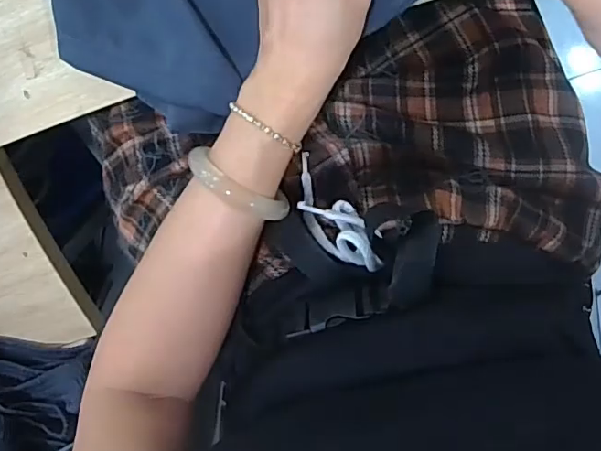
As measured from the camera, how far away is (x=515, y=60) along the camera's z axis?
1.261 ft

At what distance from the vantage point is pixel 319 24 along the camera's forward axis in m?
0.293

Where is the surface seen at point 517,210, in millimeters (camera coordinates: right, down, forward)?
(152, -7, 375)

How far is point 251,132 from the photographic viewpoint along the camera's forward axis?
1.040ft

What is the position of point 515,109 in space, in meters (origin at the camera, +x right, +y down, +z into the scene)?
(0.159, -0.082, 0.388)

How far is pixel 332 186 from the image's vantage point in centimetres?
41.1

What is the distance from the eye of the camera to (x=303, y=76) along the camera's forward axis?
307 mm

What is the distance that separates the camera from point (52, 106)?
15.64 inches

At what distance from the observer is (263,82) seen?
1.034ft

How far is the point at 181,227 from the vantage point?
320mm

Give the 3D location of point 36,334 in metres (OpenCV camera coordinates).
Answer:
(-0.274, 0.123, 0.538)

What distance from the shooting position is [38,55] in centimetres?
38.2
